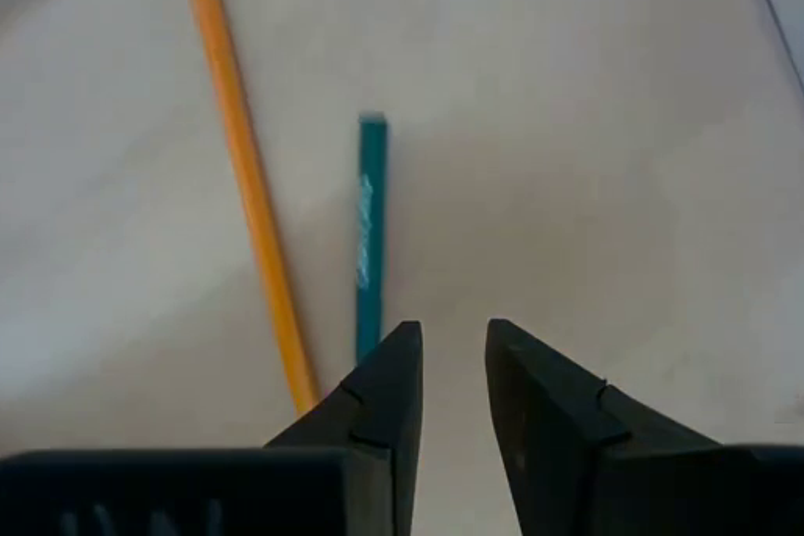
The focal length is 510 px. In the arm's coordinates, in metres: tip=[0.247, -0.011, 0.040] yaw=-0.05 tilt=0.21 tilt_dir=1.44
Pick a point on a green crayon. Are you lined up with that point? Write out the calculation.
Green crayon: at (370, 239)
Spot straight below the gripper: (433, 297)
Gap right in the picture ≈ -0.020 m
Gap up in the picture ≈ 0.018 m
Picture right, in the arm's axes = (cos(yaw), sin(yaw)) = (cos(-0.05), sin(-0.05)) = (0.999, -0.050)
Picture up, in the arm's axes = (-sin(yaw), cos(yaw)) = (0.050, 0.999)
Move = gap right × picture right + gap up × picture up = -0.020 × (0.999, -0.050) + 0.018 × (0.050, 0.999) = (-0.019, 0.019) m
Goal = tip + move = (0.247, -0.011) + (-0.019, 0.019) = (0.228, 0.008) m
Distance to move = √((-0.019)² + 0.019²) = 0.027 m
Lined up (within 0.02 m)? 0.027 ≥ 0.02, so no
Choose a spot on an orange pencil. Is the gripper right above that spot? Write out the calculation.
Orange pencil: at (252, 194)
Spot straight below the gripper: (433, 297)
Gap right in the picture ≈ -0.056 m
Gap up in the picture ≈ 0.032 m
Picture right, in the arm's axes = (cos(yaw), sin(yaw)) = (cos(-0.05), sin(-0.05)) = (0.999, -0.050)
Picture up, in the arm's axes = (-sin(yaw), cos(yaw)) = (0.050, 0.999)
Move = gap right × picture right + gap up × picture up = -0.056 × (0.999, -0.050) + 0.032 × (0.050, 0.999) = (-0.054, 0.035) m
Goal = tip + move = (0.247, -0.011) + (-0.054, 0.035) = (0.193, 0.024) m
Distance to move = √((-0.054)² + 0.035²) = 0.064 m
Lined up (within 0.02 m)? 0.064 ≥ 0.02, so no
